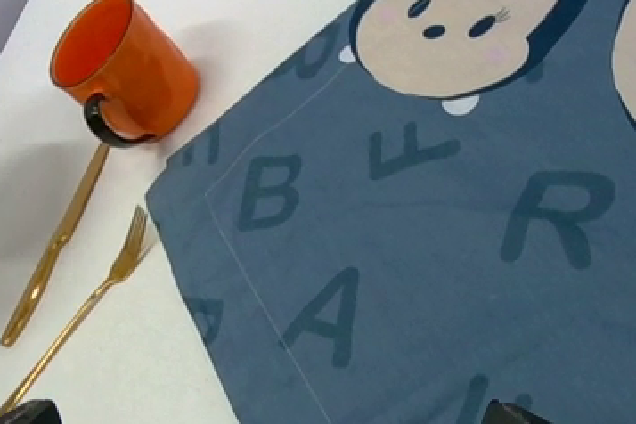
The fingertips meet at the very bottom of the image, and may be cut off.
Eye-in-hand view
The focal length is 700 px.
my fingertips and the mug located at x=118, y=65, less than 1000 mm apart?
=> Yes.
